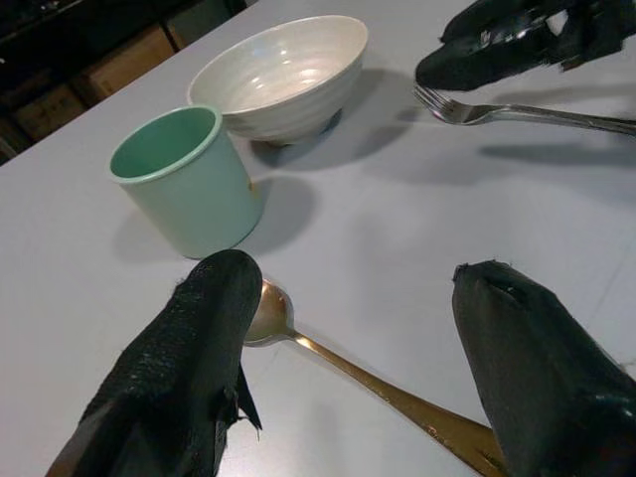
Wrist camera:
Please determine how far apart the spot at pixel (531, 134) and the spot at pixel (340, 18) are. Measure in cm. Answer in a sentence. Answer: The 3D distance between the spot at pixel (531, 134) and the spot at pixel (340, 18) comes to 18.9 centimetres.
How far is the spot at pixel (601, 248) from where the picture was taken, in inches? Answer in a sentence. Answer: The spot at pixel (601, 248) sits 8.3 inches from the camera.
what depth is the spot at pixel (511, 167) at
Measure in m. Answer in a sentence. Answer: The range from the camera to the spot at pixel (511, 167) is 0.267 metres.
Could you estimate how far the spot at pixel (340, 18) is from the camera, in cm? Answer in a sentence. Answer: Seen from the camera, the spot at pixel (340, 18) lies at a depth of 34.6 centimetres.
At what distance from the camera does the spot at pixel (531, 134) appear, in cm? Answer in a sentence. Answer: In this image, the depth of the spot at pixel (531, 134) is roughly 28.2 centimetres.
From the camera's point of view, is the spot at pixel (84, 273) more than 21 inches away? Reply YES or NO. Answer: NO
